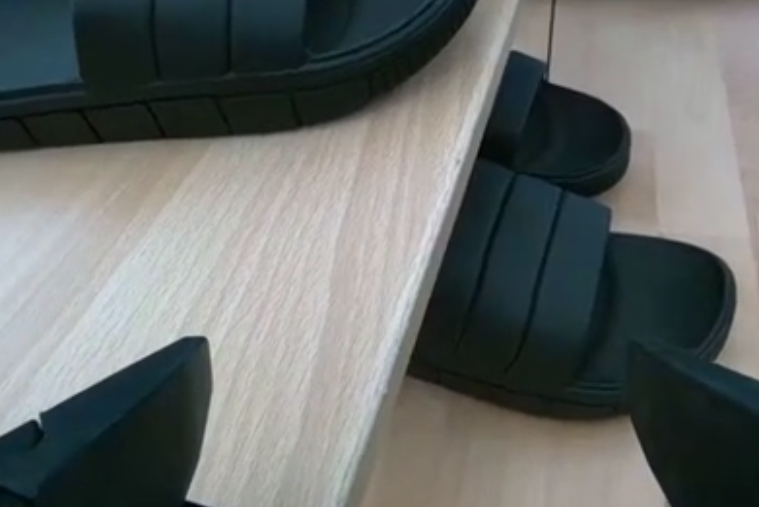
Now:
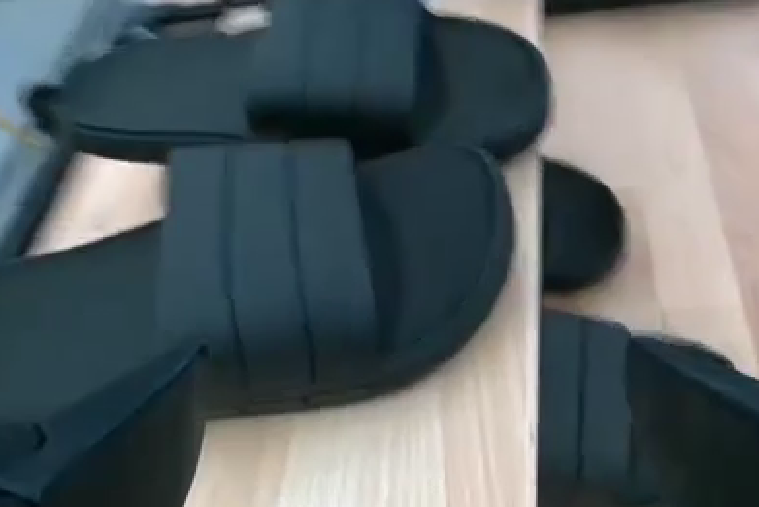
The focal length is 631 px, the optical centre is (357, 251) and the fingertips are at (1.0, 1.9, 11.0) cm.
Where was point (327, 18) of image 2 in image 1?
out of view
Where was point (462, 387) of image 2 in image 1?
[393, 115]
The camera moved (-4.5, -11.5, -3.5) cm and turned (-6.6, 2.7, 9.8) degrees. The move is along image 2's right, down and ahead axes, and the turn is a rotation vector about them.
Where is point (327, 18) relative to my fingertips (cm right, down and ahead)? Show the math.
Same point in image 1: out of view, so can't triangulate
Depth by eye ~ 30.1 cm
Right of the camera = (x - centre x) * depth / focal length = (327 - 357) * 30.1 / 631 = -1.4 cm
Down from the camera = (y - centre y) * depth / focal length = (18 - 251) * 30.1 / 631 = -11.1 cm
Offset = (right, down, depth) - fingertips = (-1.4, -11.1, 30.1) - (1.0, 1.9, 11.0) = (-2.4, -13.0, 19.1) cm
Between the fingers? no
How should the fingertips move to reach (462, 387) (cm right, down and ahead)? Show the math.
Same point in image 1: (393, 115)
Lens distortion: small
Without the rotation = (393, 115) rotated by (6.6, -2.7, -9.8) degrees = (333, 35)
Shift in y = 35 - 387 = -352 px
Pixels from centre = 35 - 251 = -216 px
Depth = (focal length * move down - pixels from centre * move ahead) / shift = (631 * (-11.5) - (-216) * (-3.5)) / (-352) = (-7256.5 - 756) / (-352) = -8012.5 / (-352) = 22.8 cm
Right of the camera = (x - centre x) * depth / focal length = (462 - 357) * 22.8 / 631 = 3.8 cm
Down from the camera = (y - centre y) * depth / focal length = (387 - 251) * 22.8 / 631 = 4.9 cm
Offset = (right, down, depth) - fingertips = (3.8, 4.9, 22.8) - (1.0, 1.9, 11.0) = (2.8, 3.0, 11.8) cm
Between the fingers? no
